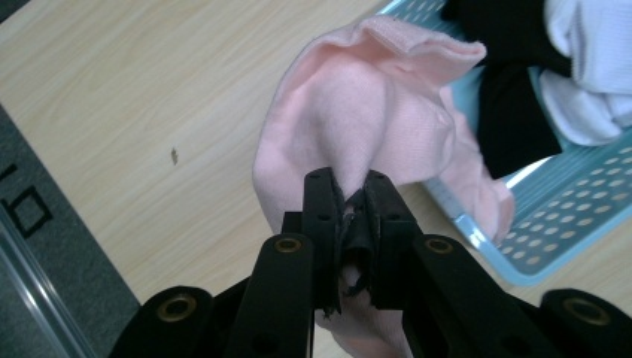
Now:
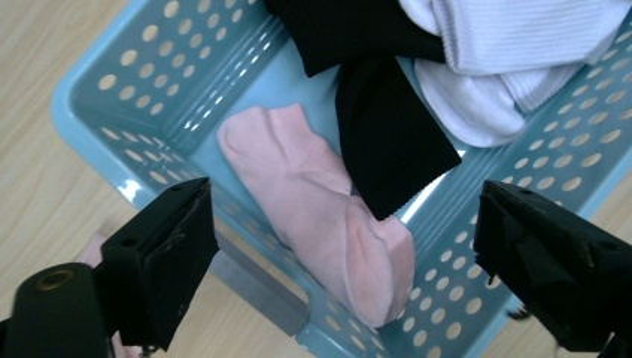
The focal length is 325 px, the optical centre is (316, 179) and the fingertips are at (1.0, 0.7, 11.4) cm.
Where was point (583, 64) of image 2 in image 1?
out of view
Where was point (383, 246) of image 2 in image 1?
[495, 197]
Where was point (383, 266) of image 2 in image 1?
[495, 208]
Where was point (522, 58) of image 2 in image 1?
[629, 85]
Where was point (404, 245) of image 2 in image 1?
[508, 201]
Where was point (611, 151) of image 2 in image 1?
out of view
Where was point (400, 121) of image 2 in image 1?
[521, 114]
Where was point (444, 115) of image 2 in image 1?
[556, 117]
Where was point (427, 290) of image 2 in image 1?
[522, 232]
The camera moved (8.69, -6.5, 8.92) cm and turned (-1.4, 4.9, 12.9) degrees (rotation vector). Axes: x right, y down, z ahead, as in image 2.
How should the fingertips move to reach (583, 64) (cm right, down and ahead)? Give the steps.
Match in image 1: out of view, so can't triangulate
Depth ≈ 21.2 cm
Right of the camera ≈ 17.7 cm
Down from the camera ≈ -7.6 cm
Offset = (right, down, depth) - fingertips = (17.7, -7.6, 21.2) - (1.0, 0.7, 11.4) = (16.7, -8.3, 9.8) cm
Between the fingers? no
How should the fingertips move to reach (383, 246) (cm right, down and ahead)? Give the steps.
Match in image 1: (495, 197)
Lens distortion: small
With the camera's turn undone = (495, 197) rotated by (1.4, -4.9, -12.9) degrees = (459, 153)
Parallax in y = 153 - 246 = -93 px
Pixels from centre = 153 - 179 = -26 px
Depth = (focal length * move down - pixels from centre * move ahead) / parallax = (325 * (-6.5) - (-26) * 8.92) / (-93) = (-2112.5 - (-231.92)) / (-93) = -1880.58 / (-93) = 20.2 cm
Right of the camera = (x - centre x) * depth / focal length = (383 - 316) * 20.2 / 325 = 4.2 cm
Down from the camera = (y - centre y) * depth / focal length = (246 - 179) * 20.2 / 325 = 4.2 cm
Offset = (right, down, depth) - fingertips = (4.2, 4.2, 20.2) - (1.0, 0.7, 11.4) = (3.2, 3.5, 8.8) cm
Between the fingers? no
